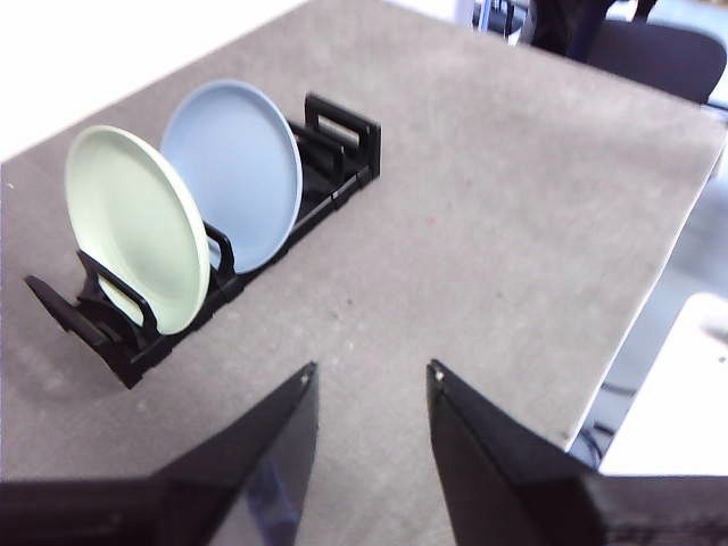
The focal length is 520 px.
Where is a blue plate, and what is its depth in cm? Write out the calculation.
Position in the image: (238, 170)
Opposite edges: (195, 90), (286, 237)
Apparent size = √((286 − 195)² + (237 − 90)²) = 173 px
Actual size ≈ 18.3 cm
Depth = focal length × actual size / apparent size = 520 × 18.3 / 173 = 55.0 cm
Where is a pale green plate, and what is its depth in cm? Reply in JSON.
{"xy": [134, 223], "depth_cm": 51.4}
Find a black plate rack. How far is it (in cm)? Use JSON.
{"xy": [341, 131], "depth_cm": 71.8}
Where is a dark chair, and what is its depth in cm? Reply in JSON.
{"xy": [654, 51], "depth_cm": 139.2}
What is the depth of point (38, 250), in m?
0.61
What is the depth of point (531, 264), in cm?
59.6
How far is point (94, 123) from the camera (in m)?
0.76
